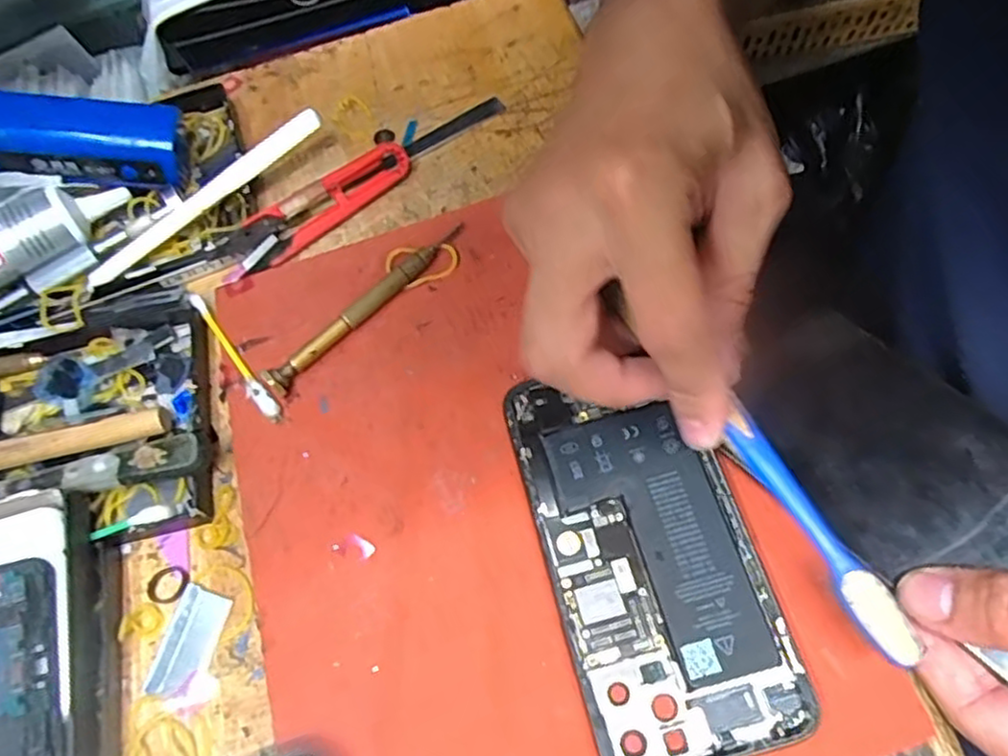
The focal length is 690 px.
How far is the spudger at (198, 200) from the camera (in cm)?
31.9
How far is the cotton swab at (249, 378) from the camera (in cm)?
29.6
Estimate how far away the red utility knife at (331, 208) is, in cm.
32.1
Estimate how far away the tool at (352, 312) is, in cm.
30.0
